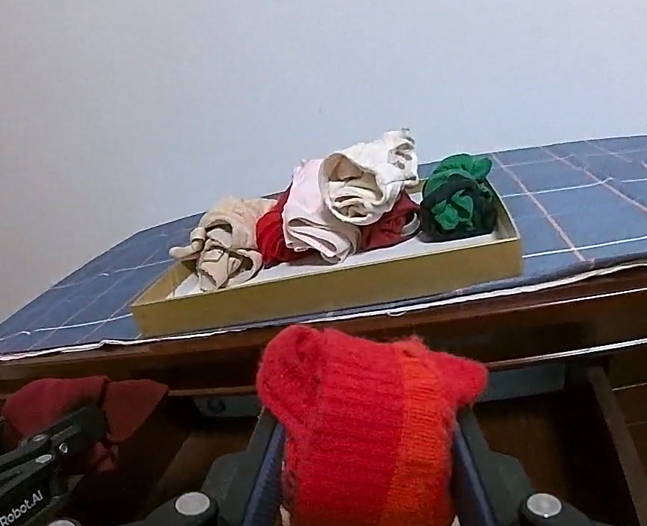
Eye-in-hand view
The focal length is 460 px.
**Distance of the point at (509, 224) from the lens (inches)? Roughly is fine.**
The depth is 12 in.

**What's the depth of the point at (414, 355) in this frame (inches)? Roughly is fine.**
Around 4 in.

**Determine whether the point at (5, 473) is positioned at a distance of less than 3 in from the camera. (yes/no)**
No.

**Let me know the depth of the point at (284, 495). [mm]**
Maybe 91 mm.

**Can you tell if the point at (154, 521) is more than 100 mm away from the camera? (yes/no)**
No.

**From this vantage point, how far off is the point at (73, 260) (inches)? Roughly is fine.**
Depth: 43 in.

